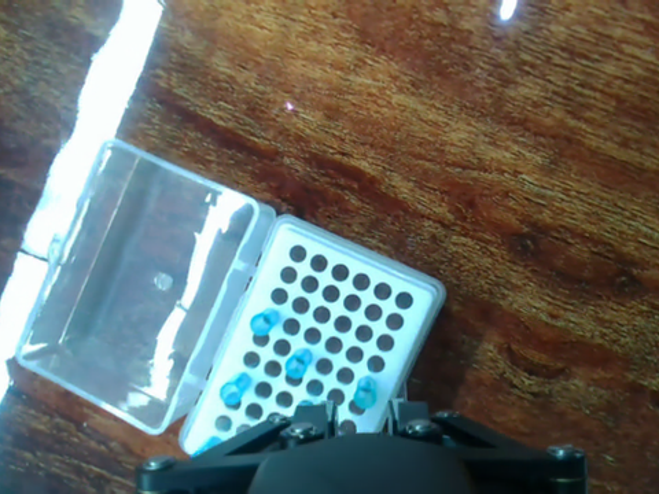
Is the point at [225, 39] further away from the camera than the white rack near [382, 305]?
yes
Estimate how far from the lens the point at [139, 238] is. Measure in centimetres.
34.9 centimetres
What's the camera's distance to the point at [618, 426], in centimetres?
32.8 centimetres
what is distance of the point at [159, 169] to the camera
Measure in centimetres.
34.7 centimetres
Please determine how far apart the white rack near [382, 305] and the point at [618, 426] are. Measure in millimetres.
157 millimetres
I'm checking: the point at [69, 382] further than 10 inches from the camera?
yes
